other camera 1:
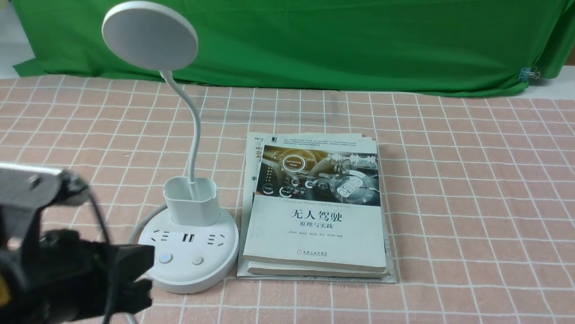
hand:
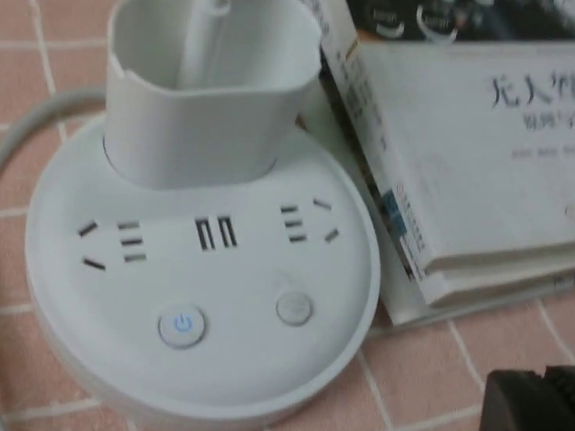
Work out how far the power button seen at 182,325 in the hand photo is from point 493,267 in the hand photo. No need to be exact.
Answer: 132mm.
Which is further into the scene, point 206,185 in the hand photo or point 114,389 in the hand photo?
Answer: Point 206,185 in the hand photo.
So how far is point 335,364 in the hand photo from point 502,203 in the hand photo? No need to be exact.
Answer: 101mm.
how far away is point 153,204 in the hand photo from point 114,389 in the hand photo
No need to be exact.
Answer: 70mm.
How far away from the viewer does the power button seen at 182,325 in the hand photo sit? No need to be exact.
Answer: 241mm.
